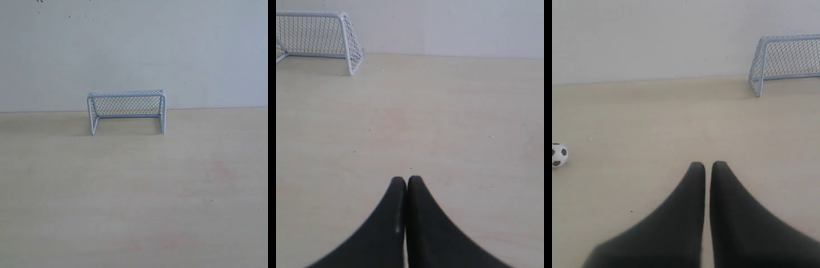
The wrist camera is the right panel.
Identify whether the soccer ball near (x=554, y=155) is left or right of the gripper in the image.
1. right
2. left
2
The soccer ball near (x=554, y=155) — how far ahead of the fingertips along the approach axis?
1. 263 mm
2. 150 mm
1
